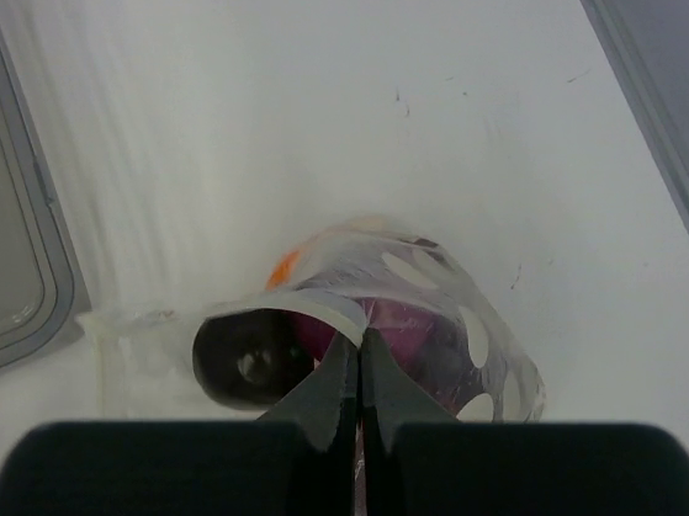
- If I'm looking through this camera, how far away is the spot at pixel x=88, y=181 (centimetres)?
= 43.4
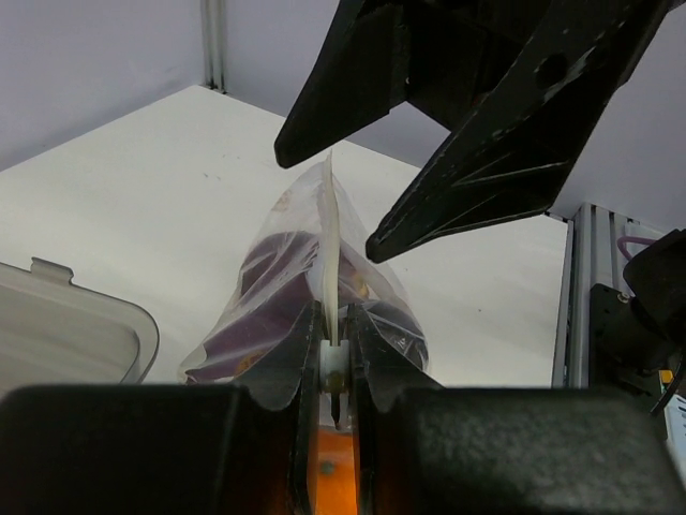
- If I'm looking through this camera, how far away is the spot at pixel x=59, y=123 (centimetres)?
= 58.3
